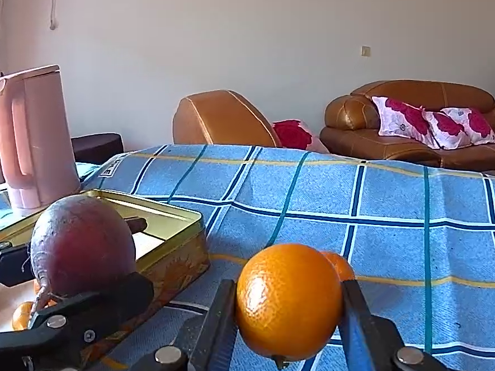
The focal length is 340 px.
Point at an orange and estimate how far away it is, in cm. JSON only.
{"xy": [288, 286], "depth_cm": 9.9}
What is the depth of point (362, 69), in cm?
275.7
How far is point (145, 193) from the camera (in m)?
0.446
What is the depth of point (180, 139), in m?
1.770
